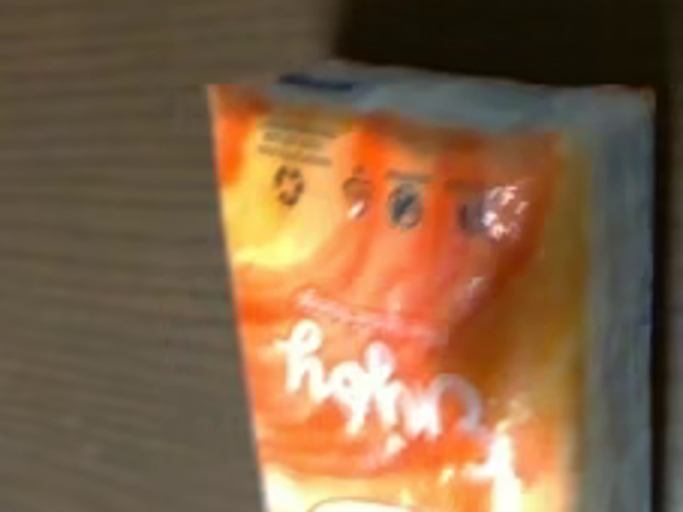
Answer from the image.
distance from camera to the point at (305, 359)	4.7 inches
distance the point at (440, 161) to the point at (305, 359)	1.3 inches
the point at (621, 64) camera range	4.5 inches
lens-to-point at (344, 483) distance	4.8 inches
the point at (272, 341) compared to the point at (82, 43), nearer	the point at (272, 341)
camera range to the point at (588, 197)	3.9 inches
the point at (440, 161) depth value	4.0 inches
